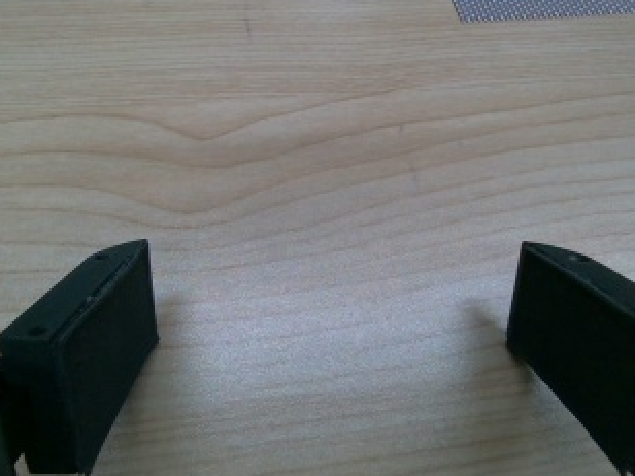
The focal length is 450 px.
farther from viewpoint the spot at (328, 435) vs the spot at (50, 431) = spot at (328, 435)
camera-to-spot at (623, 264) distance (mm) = 118
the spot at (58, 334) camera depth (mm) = 59
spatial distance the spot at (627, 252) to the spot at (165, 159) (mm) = 126
